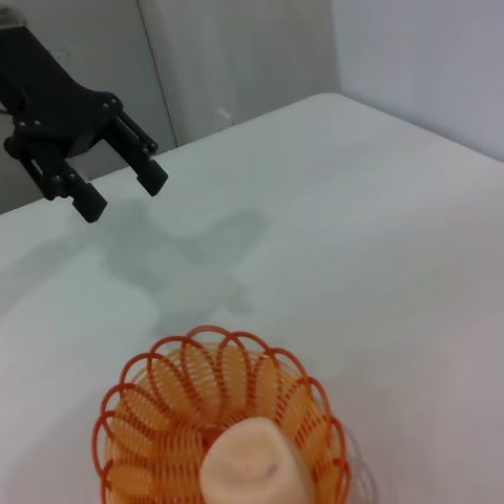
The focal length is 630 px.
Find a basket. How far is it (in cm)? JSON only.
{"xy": [192, 389], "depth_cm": 42.6}
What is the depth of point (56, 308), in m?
0.597
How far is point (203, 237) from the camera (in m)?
0.647
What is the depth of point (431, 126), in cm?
73.0
